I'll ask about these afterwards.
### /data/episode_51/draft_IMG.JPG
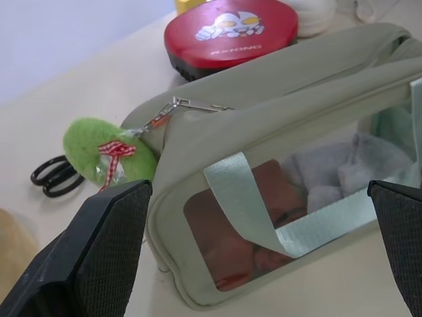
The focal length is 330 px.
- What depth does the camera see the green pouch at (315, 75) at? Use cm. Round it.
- 22 centimetres
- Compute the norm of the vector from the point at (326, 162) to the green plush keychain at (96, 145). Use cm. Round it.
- 19 centimetres
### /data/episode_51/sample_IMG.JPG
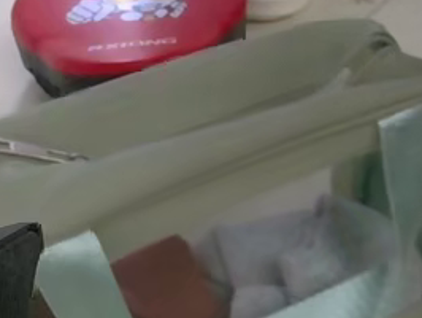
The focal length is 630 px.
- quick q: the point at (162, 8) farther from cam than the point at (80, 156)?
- Yes
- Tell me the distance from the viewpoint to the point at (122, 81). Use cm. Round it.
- 26 centimetres
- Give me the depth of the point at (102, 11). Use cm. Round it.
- 50 centimetres
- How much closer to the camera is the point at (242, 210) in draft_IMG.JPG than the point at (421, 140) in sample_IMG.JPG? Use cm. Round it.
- 6 centimetres
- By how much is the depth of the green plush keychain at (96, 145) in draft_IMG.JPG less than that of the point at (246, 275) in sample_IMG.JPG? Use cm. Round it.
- 9 centimetres
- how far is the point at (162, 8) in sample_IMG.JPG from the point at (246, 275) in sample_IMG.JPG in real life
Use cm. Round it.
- 27 centimetres
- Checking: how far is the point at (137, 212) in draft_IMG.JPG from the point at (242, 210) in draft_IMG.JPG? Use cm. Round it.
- 12 centimetres
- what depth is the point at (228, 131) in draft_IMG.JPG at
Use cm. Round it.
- 19 centimetres
